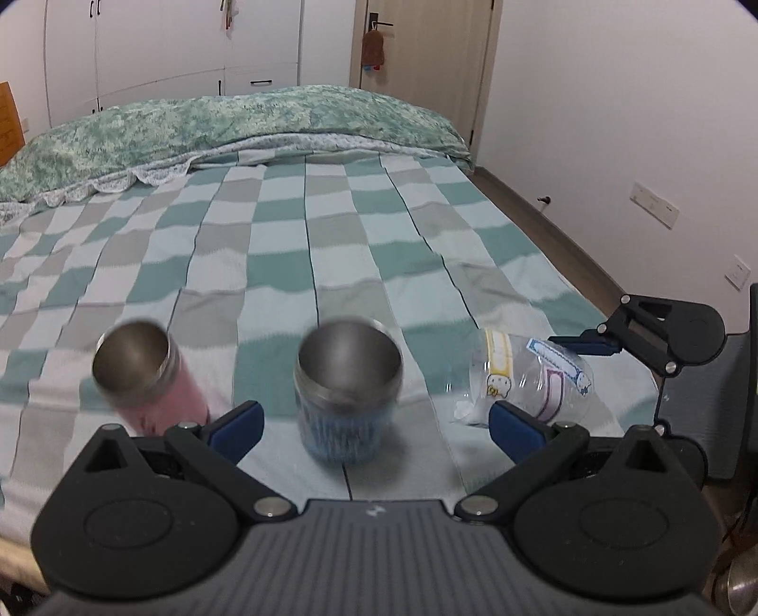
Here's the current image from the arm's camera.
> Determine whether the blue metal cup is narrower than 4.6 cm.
No
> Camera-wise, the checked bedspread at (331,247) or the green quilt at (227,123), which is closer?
checked bedspread
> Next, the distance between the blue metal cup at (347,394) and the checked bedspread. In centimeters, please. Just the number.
37.4
